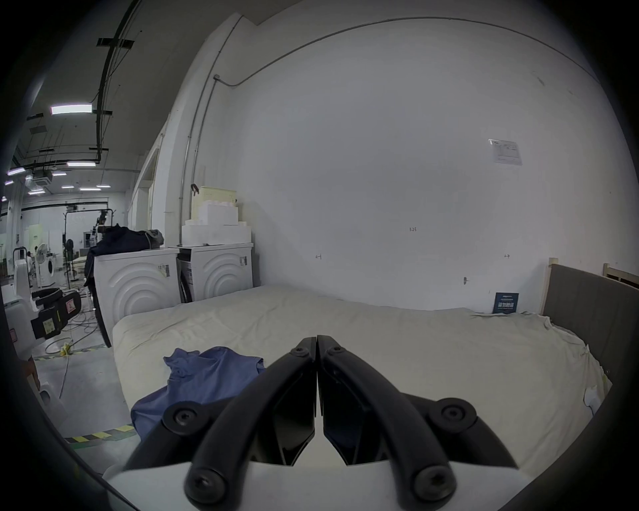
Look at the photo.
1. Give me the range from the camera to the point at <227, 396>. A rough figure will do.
0.36 metres
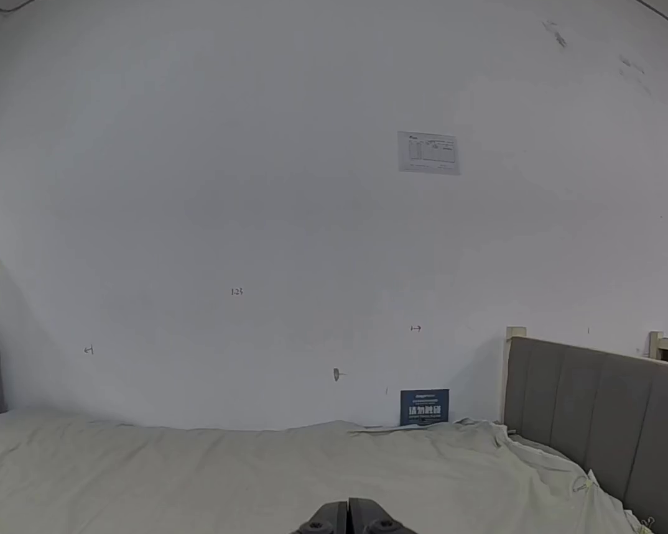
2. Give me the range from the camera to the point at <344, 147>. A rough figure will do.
1.24 metres
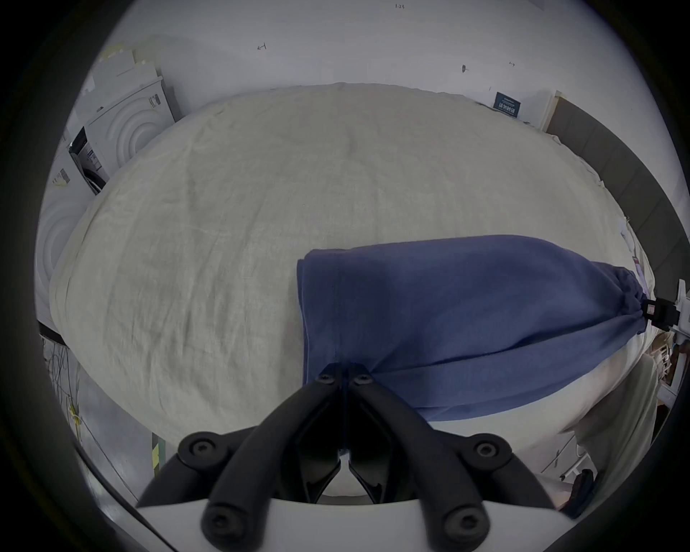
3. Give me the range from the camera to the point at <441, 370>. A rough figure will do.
0.11 metres
